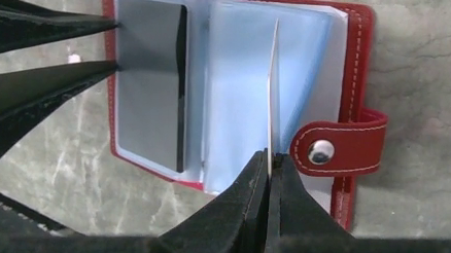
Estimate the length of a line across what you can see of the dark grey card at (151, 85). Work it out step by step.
True span ≈ 8.3 cm
Opposite edges: (151, 0), (151, 159)
Span in the image = 159 - 0 = 159 px
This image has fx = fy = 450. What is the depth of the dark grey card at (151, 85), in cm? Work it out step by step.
Distance = focal length · true span / span in the image = 450 · 8.3 / 159 = 23.5 cm
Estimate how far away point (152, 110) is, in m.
0.232
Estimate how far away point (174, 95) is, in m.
0.222
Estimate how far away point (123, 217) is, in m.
0.292
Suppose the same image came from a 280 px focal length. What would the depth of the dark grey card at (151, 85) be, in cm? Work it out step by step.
Distance = focal length · true span / span in the image = 280 · 8.3 / 159 = 14.6 cm
